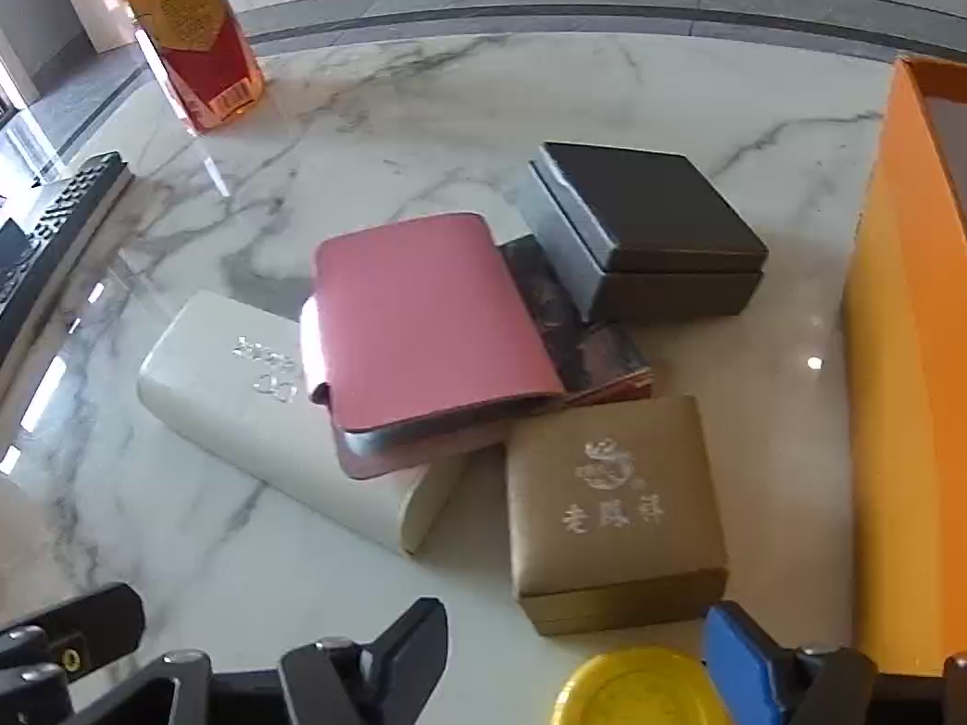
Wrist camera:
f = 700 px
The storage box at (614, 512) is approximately 6 centimeters in width.
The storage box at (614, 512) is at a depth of 18 centimeters.
